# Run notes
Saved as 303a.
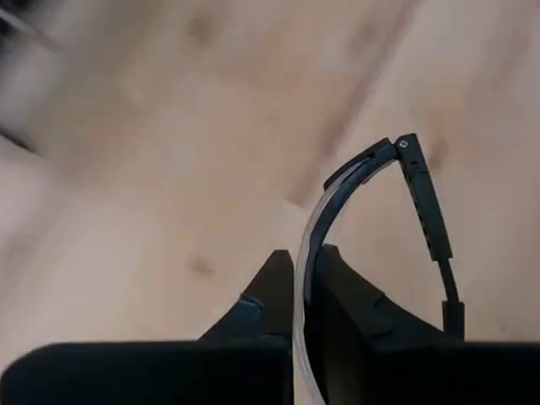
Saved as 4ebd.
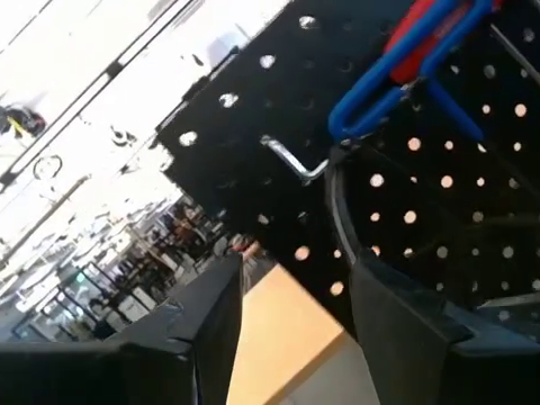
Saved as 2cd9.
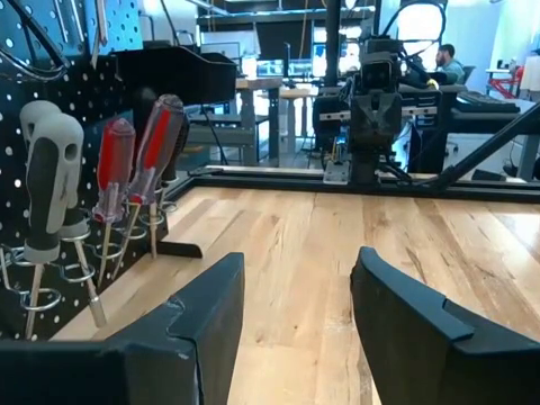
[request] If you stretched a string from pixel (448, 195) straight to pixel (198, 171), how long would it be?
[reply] Approximately 53.3 cm
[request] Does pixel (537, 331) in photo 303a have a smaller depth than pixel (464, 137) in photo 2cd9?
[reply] Yes
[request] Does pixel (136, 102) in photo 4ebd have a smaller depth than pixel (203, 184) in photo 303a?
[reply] No
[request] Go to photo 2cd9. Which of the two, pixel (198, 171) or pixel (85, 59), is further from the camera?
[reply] Pixel (198, 171)
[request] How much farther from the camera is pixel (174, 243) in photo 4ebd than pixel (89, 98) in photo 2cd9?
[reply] 341.4 cm
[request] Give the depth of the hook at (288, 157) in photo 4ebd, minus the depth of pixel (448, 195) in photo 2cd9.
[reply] -53.3 cm
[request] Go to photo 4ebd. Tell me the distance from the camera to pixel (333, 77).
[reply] Approximately 16.8 cm
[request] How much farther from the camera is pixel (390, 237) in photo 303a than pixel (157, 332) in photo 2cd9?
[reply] 12.7 cm
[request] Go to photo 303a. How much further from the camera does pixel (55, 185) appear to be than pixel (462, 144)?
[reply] Approximately 6.7 cm
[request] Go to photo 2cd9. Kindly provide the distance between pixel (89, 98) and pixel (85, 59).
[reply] Approximately 3.6 cm
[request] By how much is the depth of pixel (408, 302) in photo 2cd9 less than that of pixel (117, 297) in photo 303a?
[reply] 14.7 cm
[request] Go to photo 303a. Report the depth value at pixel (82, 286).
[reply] Approximately 22.8 cm
